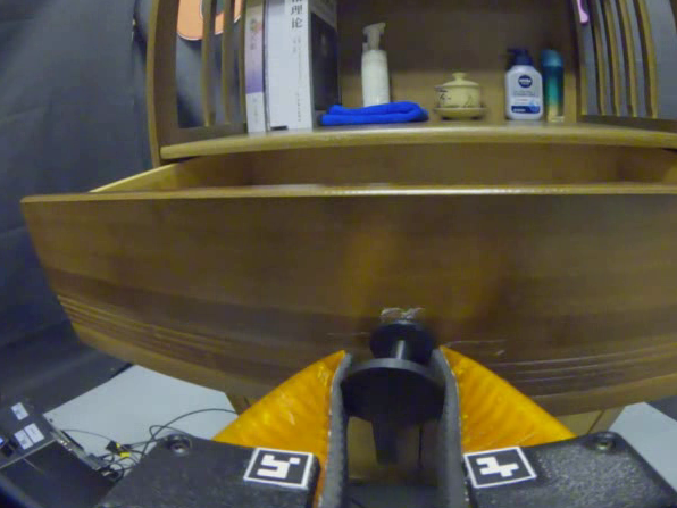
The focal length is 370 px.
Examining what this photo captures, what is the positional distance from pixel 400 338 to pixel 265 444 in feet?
0.228

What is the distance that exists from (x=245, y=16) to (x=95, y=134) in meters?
0.804

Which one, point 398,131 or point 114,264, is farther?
point 398,131

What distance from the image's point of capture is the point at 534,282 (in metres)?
0.124

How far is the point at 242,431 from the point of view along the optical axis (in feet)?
0.298

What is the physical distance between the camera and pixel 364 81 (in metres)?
0.528

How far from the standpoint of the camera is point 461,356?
13.1cm

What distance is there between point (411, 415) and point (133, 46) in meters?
1.354

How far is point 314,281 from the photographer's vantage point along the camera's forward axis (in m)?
0.144

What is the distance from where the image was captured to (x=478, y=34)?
18.72 inches

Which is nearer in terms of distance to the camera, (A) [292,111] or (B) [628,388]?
(B) [628,388]

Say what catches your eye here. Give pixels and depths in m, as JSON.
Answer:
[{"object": "small lidded pot", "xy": [458, 97], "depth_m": 0.474}, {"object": "blue cloth", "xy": [375, 115], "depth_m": 0.451}, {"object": "wooden drawer", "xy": [433, 272], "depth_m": 0.131}, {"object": "worktop", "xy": [433, 136], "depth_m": 0.261}]

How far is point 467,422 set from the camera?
0.090 meters

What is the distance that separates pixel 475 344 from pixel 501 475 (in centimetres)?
8.6

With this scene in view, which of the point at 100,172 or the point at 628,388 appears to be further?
the point at 100,172

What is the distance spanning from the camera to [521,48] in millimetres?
465

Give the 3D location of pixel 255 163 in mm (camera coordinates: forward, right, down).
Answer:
(373, -92, -108)

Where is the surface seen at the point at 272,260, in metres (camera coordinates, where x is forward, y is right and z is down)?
(0.145, -0.027, 0.003)
